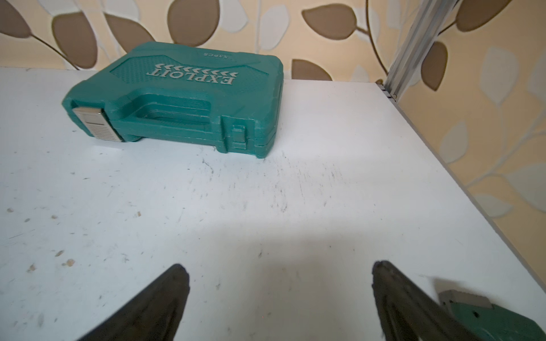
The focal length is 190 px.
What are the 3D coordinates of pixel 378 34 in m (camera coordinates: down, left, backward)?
(-0.254, -0.207, -0.392)

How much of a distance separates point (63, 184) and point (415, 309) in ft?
1.03

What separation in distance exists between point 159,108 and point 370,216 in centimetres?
28.7

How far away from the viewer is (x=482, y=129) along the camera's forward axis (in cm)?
29.8

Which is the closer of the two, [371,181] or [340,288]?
[340,288]

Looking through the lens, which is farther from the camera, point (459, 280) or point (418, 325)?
point (459, 280)

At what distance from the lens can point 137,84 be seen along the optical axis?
0.24 meters

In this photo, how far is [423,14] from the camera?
0.36 m

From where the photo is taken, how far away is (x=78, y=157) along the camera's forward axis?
230 millimetres

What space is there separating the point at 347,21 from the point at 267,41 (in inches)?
6.29

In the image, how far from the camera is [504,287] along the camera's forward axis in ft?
0.57

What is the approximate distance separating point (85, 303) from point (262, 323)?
0.437 ft

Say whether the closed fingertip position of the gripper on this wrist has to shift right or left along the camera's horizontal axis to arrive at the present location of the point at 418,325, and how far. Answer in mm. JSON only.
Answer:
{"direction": "right", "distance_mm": 44}

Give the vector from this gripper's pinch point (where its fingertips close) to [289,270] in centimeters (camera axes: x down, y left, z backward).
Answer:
(3.4, -0.6, -7.4)

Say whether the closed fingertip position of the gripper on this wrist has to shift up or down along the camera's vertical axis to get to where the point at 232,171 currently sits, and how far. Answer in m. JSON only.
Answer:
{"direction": "up", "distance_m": 0.046}

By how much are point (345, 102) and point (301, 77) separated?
12.7 cm

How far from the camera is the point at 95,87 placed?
229 millimetres

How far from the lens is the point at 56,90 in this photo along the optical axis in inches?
12.37

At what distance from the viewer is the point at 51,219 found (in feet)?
0.59

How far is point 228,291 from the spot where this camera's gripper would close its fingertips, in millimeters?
87

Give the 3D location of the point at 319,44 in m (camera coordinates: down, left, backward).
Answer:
(-0.237, -0.088, -0.396)

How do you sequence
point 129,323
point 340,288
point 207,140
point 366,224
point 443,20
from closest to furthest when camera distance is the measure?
point 129,323 < point 340,288 < point 366,224 < point 207,140 < point 443,20

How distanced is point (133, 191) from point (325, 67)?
0.41 meters

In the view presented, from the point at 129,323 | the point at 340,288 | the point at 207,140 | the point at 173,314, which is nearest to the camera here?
the point at 129,323

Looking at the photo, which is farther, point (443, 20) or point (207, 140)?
point (443, 20)

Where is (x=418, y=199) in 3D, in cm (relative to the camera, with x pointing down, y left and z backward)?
(3.7, -17.1, -23.1)

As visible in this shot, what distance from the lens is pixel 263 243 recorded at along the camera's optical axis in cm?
18.2
